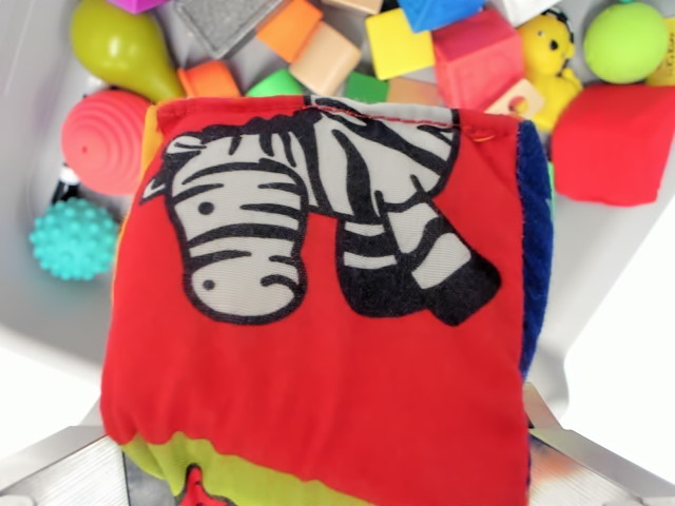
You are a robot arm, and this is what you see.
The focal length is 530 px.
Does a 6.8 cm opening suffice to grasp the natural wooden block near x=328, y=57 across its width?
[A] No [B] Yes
B
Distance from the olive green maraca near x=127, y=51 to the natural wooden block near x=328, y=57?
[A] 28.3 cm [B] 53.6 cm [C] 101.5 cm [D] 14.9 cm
D
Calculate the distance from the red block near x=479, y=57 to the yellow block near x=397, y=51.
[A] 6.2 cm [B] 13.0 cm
A
